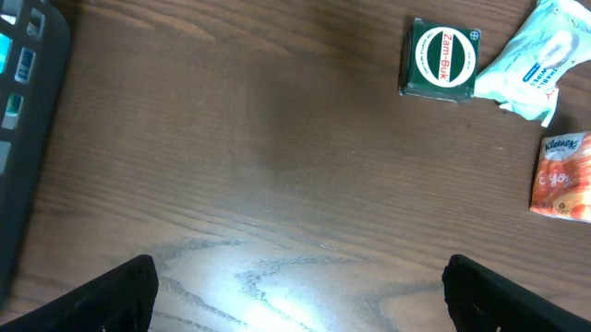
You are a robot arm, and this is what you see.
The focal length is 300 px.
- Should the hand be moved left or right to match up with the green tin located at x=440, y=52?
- right
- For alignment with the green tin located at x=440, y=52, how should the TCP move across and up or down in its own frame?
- right: 12.6 centimeters and up: 4.7 centimeters
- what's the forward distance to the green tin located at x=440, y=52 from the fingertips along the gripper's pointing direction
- around 21.3 centimeters
